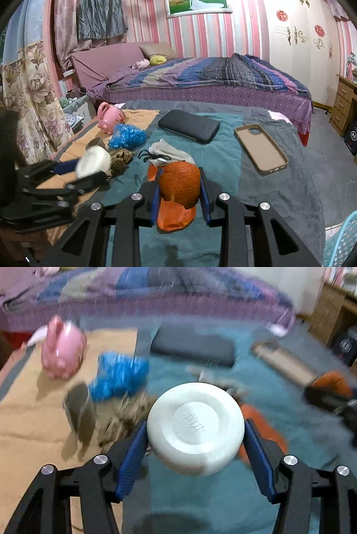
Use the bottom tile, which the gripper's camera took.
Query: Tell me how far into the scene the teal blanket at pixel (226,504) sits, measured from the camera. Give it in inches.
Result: It's about 6.2 in away.
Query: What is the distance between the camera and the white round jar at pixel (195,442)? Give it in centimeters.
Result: The white round jar at pixel (195,442) sits about 9.8 cm away.
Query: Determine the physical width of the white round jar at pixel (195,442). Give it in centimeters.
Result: 5.6 cm
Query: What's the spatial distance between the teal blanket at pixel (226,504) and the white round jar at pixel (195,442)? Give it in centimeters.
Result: 11.2 cm or so.
